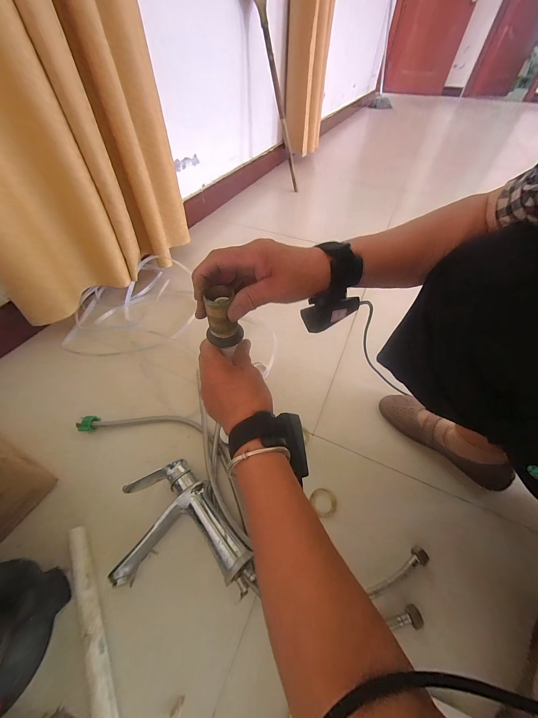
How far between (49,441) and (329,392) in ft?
2.077

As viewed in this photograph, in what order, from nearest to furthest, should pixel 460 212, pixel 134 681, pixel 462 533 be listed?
pixel 460 212 → pixel 134 681 → pixel 462 533

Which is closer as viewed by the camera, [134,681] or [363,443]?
[134,681]

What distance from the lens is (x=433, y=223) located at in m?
0.276

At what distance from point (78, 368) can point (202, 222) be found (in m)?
0.810

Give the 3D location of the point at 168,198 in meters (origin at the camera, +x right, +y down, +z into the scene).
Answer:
(-0.312, -0.497, 0.771)

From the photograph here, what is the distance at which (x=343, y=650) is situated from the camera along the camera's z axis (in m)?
0.137

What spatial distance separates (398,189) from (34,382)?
1.917 m

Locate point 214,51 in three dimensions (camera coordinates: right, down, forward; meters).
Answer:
(-0.223, -1.257, 1.023)

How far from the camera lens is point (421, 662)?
1.072 feet

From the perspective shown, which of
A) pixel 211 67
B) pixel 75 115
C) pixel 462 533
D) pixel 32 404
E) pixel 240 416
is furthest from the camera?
pixel 211 67

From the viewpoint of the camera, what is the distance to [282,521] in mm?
193

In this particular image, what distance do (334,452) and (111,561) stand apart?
426 millimetres

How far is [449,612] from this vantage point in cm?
36.3

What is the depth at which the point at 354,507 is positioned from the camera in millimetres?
451

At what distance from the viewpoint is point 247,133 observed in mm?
1451

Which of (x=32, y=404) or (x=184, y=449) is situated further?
(x=32, y=404)

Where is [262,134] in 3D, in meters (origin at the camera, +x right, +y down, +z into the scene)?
(-0.037, -1.337, 1.485)

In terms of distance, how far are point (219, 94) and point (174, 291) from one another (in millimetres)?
1149

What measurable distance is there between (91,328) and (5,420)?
0.914ft

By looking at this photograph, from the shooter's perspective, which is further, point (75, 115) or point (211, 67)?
point (211, 67)

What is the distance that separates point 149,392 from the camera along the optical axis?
58.6 centimetres

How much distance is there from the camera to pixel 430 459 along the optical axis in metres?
0.513
